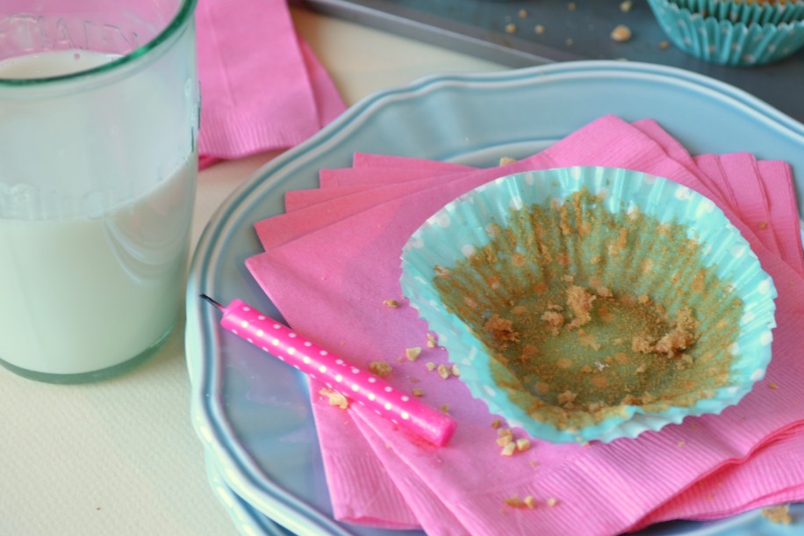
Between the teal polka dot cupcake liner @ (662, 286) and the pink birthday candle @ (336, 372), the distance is 0.080 metres.
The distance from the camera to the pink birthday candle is 0.313 metres.
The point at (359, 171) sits 0.361 metres from the camera.
